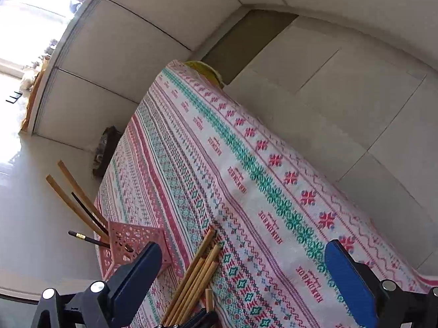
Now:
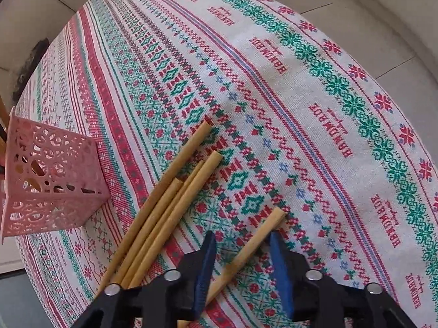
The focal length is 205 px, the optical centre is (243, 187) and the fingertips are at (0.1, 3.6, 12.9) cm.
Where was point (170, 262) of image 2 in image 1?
[202, 303]
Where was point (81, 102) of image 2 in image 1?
[151, 202]
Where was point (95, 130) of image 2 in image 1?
[161, 223]
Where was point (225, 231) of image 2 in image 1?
[223, 284]
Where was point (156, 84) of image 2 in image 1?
[189, 199]
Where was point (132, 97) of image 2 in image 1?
[178, 206]
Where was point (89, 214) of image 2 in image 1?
[161, 271]
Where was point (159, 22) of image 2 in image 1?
[185, 149]
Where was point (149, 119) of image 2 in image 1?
[188, 221]
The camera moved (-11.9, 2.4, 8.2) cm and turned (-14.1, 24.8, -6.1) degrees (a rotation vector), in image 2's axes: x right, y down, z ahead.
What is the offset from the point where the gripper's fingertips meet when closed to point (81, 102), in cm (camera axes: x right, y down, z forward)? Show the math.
Same point in image 1: (151, 202)
Lens distortion: too large to triangulate
Depth by eye: about 16.4 cm
Right of the camera: about -18.7 cm
Down from the camera: about -9.9 cm
Offset = (right, down, depth) - fingertips = (-18.7, -9.9, 16.4) - (0.1, 3.6, 12.9) = (-18.8, -13.5, 3.5) cm
Between the fingers? no
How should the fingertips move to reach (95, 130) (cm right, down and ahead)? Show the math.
Same point in image 1: (161, 223)
Lens distortion: too large to triangulate
Depth by eye: about 15.5 cm
Right of the camera: about -14.5 cm
Down from the camera: about -5.6 cm
Offset = (right, down, depth) - fingertips = (-14.5, -5.6, 15.5) - (0.1, 3.6, 12.9) = (-14.6, -9.2, 2.6) cm
Between the fingers? no
